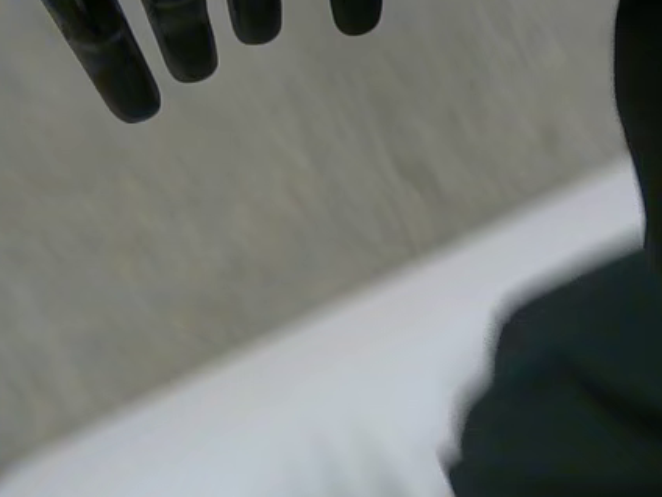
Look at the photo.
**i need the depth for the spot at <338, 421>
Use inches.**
19.7 in.

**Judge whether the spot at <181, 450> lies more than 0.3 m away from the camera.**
Yes.

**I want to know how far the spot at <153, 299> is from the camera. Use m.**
0.691 m.

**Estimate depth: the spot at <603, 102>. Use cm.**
75.9 cm.

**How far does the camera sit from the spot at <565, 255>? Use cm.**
59.5 cm.

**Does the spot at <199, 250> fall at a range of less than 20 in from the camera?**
No.

